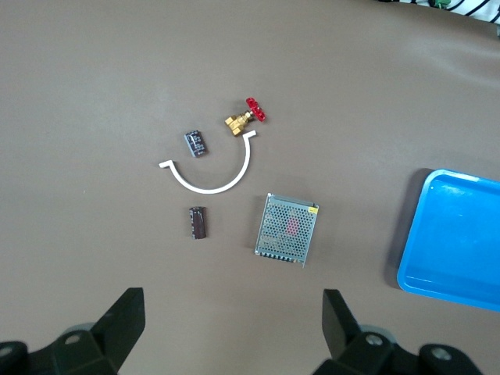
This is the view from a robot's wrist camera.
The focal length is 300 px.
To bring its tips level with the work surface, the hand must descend 46 centimetres.
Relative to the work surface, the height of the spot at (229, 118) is 2 centimetres.
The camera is 62 centimetres above the work surface.
